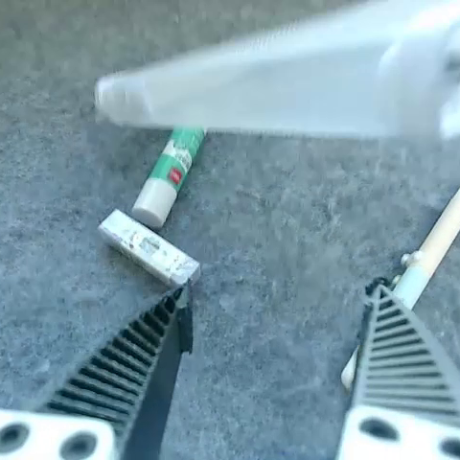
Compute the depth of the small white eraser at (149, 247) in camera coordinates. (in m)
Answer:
Depth: 0.240m.
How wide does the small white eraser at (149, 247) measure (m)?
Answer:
Somewhere near 0.019m.
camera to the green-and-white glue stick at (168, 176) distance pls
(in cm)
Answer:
It's about 25.8cm away.
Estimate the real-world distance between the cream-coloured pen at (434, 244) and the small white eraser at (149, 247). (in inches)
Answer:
Best guess: 6.2in.
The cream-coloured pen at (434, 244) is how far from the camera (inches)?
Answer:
It's 9.4in away.
